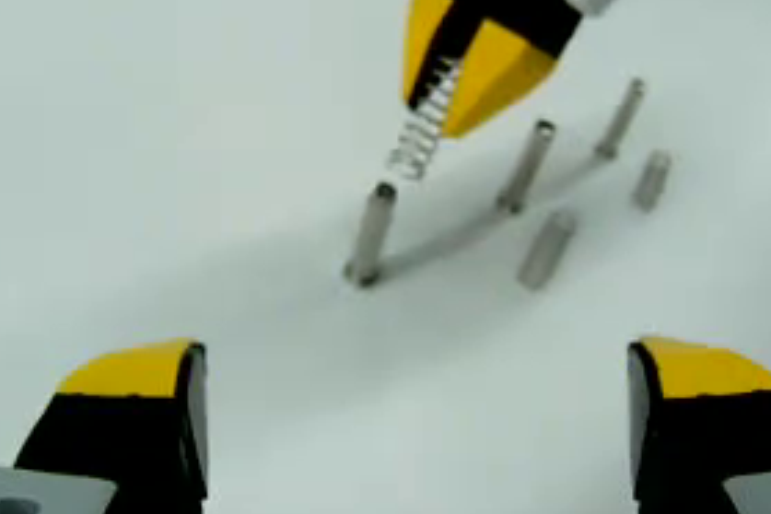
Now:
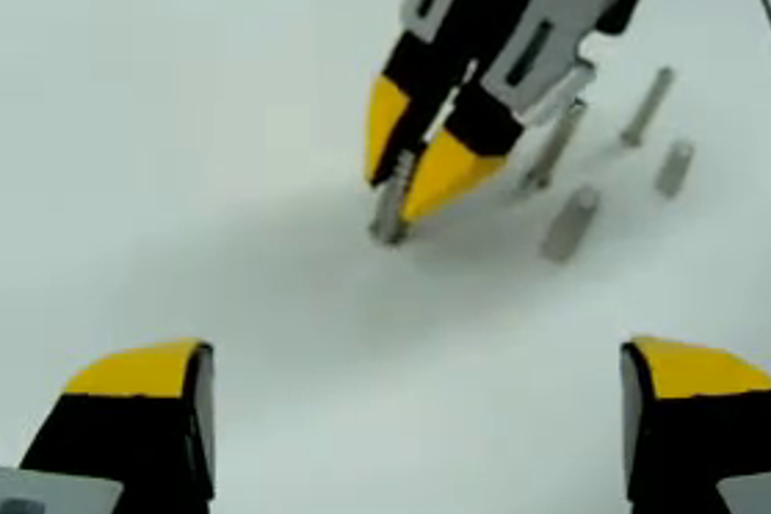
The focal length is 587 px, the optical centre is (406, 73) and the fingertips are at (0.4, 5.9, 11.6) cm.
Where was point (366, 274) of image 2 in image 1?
[345, 314]
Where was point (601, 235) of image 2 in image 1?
[579, 256]
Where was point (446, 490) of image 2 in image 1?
out of view
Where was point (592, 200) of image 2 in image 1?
[569, 222]
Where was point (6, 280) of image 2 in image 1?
out of view
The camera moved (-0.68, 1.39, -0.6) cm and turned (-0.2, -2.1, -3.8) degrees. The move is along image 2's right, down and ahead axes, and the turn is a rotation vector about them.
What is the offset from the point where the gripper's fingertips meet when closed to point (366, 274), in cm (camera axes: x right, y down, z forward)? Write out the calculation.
In image 1: (345, 314)
Lens distortion: too large to triangulate
Estimated depth ≈ 24.8 cm
Right of the camera ≈ -1.8 cm
Down from the camera ≈ 8.9 cm
From the fingertips = (right, down, depth) - fingertips = (-1.8, 8.9, 24.8) - (0.4, 5.9, 11.6) = (-2.2, 3.0, 13.2) cm
Is that point where the fingertips would close? no
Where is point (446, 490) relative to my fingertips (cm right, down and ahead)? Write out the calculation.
In image 1: out of view, so can't triangulate
Estimated depth ≈ 17.3 cm
Right of the camera ≈ 1.4 cm
Down from the camera ≈ 15.1 cm
From the fingertips = (right, down, depth) - fingertips = (1.4, 15.1, 17.3) - (0.4, 5.9, 11.6) = (1.0, 9.2, 5.7) cm
Is that point where the fingertips would close? no
